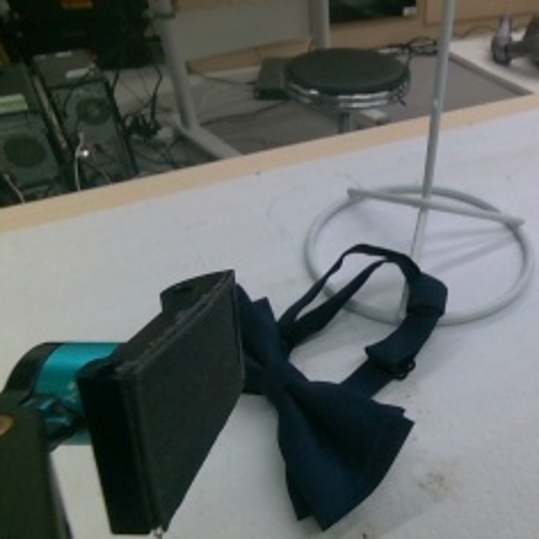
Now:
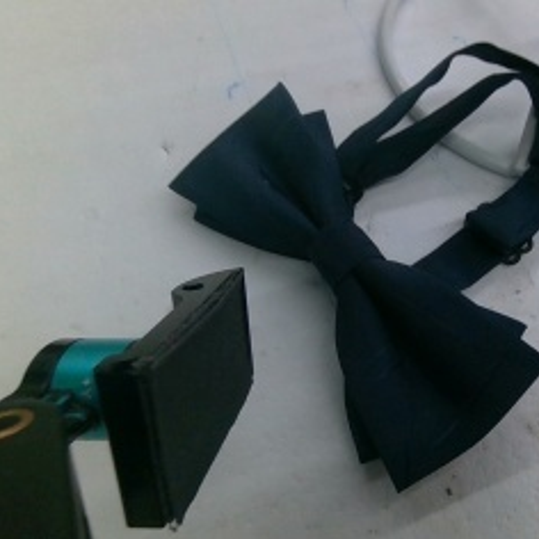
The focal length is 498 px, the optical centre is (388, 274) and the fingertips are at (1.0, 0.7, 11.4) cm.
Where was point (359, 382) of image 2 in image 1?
[294, 460]
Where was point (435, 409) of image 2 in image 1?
[346, 471]
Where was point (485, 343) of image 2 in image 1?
[375, 421]
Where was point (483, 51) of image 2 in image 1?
[363, 249]
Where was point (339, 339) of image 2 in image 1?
[280, 439]
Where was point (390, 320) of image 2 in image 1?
[313, 417]
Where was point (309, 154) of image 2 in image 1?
[257, 324]
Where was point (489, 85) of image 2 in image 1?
[371, 268]
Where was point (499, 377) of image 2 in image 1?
[384, 440]
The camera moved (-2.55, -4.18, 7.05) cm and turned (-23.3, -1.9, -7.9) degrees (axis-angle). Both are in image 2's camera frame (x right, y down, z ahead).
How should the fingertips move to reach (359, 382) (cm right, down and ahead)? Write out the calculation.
In image 1: (294, 460)
Lens distortion: small
With the camera's turn undone = (294, 460) rotated by (23.3, 1.9, 7.9) degrees = (307, 237)
Disparity in y = 237 - 382 = -145 px
Pixels from centre = 237 - 274 = -37 px
Depth = (focal length × move down - pixels from centre × move ahead) / disparity = (498 × (-4.18) - (-37) × 7.05) / (-145) = (-2081.64 - (-260.85)) / (-145) = -1820.79 / (-145) = 12.6 cm
Right of the camera = (x - centre x) × depth / focal length = (359 - 388) × 12.6 / 498 = -0.7 cm
Down from the camera = (y - centre y) × depth / focal length = (382 - 274) × 12.6 / 498 = 2.7 cm
From the fingertips = (right, down, depth) - fingertips = (-0.7, 2.7, 12.6) - (1.0, 0.7, 11.4) = (-1.7, 2.0, 1.2) cm
Between the fingers? no
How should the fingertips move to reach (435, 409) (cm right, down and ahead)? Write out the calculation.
In image 1: (346, 471)
Lens distortion: small
With the camera's turn undone = (346, 471) rotated by (23.3, 1.9, 7.9) degrees = (354, 254)
Disparity in y = 254 - 409 = -155 px
Pixels from centre = 254 - 274 = -20 px
Depth = (focal length × move down - pixels from centre × move ahead) / disparity = (498 × (-4.18) - (-20) × 7.05) / (-155) = (-2081.64 - (-141)) / (-155) = -1940.64 / (-155) = 12.5 cm
Right of the camera = (x - centre x) × depth / focal length = (435 - 388) × 12.5 / 498 = 1.2 cm
Down from the camera = (y - centre y) × depth / focal length = (409 - 274) × 12.5 / 498 = 3.4 cm
From the fingertips = (right, down, depth) - fingertips = (1.2, 3.4, 12.5) - (1.0, 0.7, 11.4) = (0.2, 2.7, 1.1) cm
Between the fingers? no
